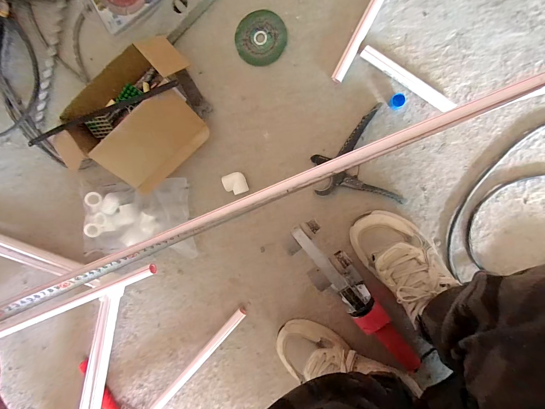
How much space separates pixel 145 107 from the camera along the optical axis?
0.421m

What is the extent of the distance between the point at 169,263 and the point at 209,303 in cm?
11.8

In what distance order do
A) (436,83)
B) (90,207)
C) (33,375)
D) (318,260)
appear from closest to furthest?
1. (318,260)
2. (436,83)
3. (90,207)
4. (33,375)

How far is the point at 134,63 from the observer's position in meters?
0.457

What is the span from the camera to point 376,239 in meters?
0.446

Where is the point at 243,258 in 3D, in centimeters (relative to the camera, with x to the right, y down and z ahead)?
(-5.9, 11.1, 52.5)

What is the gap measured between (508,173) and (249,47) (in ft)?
1.705

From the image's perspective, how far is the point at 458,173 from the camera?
0.466 meters

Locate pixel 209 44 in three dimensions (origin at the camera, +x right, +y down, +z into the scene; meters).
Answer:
(-0.119, -0.303, 0.487)

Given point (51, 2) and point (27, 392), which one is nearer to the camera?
point (51, 2)

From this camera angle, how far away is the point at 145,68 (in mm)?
473

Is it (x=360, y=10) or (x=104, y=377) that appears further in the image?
(x=104, y=377)

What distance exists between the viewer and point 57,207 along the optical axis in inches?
22.38

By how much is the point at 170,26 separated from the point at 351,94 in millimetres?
352

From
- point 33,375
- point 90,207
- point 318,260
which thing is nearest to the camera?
point 318,260

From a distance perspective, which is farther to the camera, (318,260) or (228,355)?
(228,355)

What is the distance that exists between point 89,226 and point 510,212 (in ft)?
2.604

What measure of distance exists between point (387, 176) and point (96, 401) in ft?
2.490

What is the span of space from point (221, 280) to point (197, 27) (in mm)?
494

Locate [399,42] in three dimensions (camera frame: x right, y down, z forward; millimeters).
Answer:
(223, -286, 453)

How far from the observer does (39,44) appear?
1.669ft

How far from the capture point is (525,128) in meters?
0.446

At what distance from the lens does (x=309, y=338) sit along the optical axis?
0.478 m
